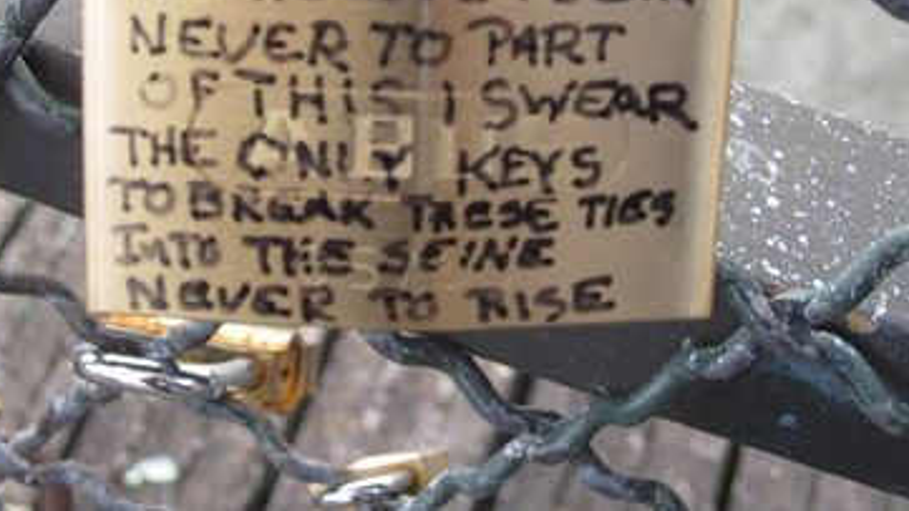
Straight-line distance, point (469,225) to the padlock body at (406,69): 0.6 in.
The camera is separated from the padlock body at (406,69) by 8.6 in.
In this image, the depth of point (671,195) is roughly 8.8 in.
Between point (681,240) and point (902,293), the distance is 1.7 in.
Along the camera's viewing axis, point (902,293) is 10.2 in out.
The z-distance from the camera to point (469,225) is 8.8 in.
Looking through the camera, point (681,240) is about 8.8 in away.
